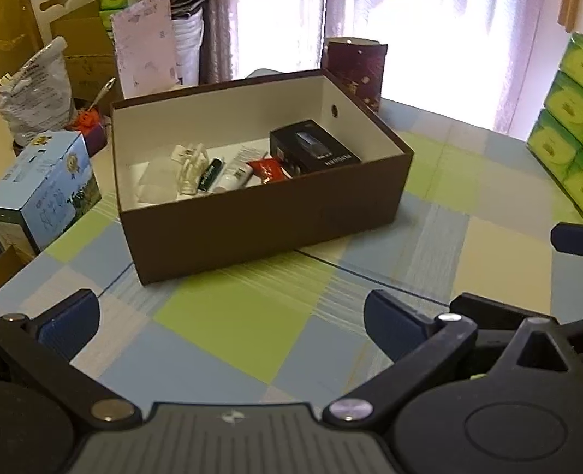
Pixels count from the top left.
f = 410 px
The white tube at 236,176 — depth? 56.1 cm.
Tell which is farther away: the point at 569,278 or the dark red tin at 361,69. The dark red tin at 361,69.
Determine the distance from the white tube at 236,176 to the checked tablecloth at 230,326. 22.7 cm.
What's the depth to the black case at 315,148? 57.7 cm.
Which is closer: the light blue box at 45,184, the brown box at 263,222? The brown box.
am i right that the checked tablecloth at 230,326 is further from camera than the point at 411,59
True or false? False.
